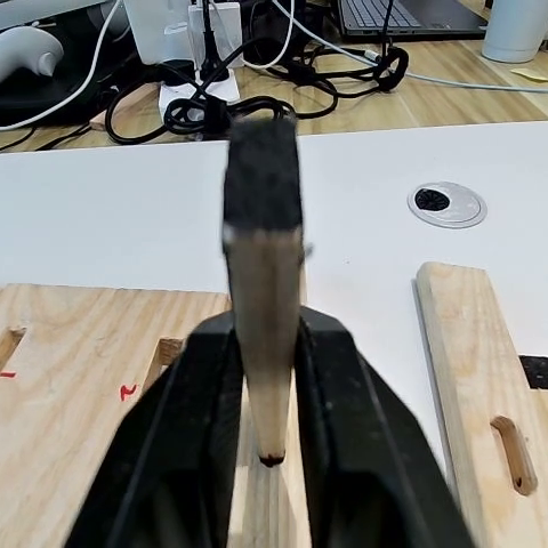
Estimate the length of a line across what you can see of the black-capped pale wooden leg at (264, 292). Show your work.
True size ~ 1.3 cm
Edges: (231, 293), (299, 291)
Size in pixels = sqrt((299 - 231)**2 + (293 - 291)**2) = 68 px
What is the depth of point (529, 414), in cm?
15.3
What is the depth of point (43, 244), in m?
0.269
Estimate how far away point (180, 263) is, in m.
0.250
